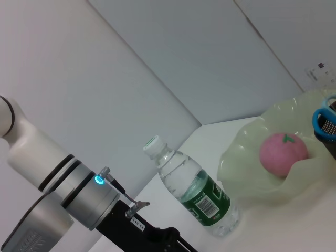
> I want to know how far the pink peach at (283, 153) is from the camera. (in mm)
448 mm.
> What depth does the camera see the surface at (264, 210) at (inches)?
18.0 in.
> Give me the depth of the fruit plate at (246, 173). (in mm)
525 mm.
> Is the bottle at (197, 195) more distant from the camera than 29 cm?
Yes.
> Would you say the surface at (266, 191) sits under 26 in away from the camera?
Yes.
